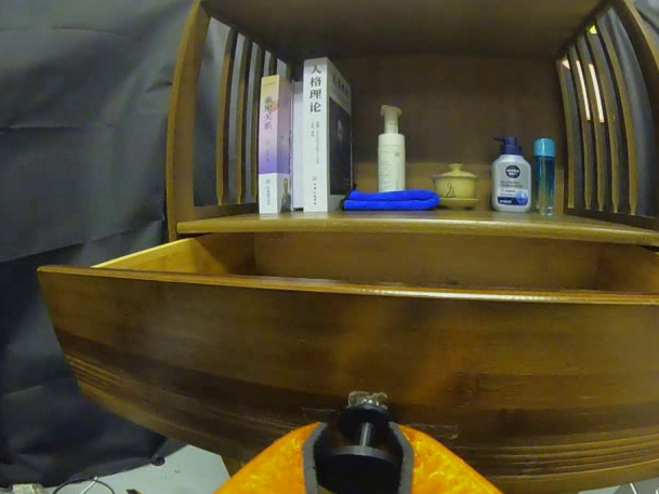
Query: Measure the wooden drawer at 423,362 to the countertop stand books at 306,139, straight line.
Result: approx. 407 mm
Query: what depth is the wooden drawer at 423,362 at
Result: approx. 140 mm
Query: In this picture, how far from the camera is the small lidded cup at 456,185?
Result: approx. 512 mm
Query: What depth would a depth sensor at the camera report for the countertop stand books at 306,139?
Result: approx. 470 mm
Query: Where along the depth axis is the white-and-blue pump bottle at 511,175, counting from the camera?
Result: approx. 480 mm
